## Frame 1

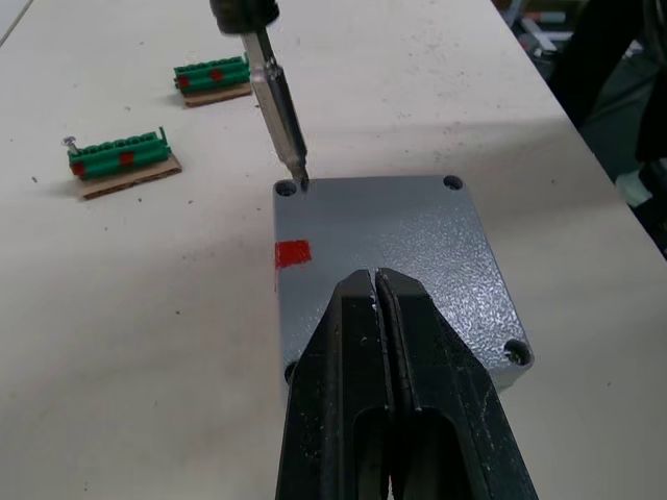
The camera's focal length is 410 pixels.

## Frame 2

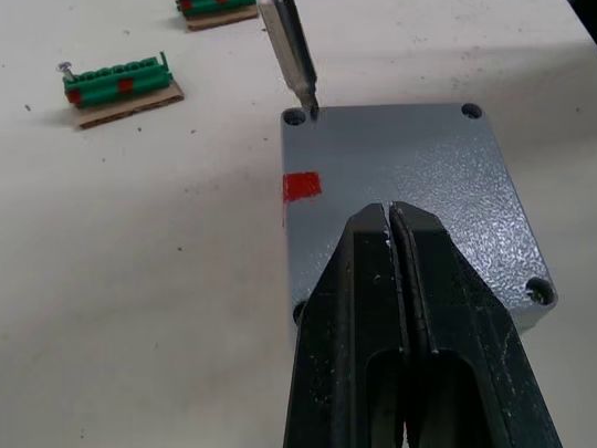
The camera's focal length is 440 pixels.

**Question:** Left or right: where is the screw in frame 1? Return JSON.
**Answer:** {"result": "left"}

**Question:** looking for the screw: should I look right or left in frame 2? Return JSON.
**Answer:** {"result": "left"}

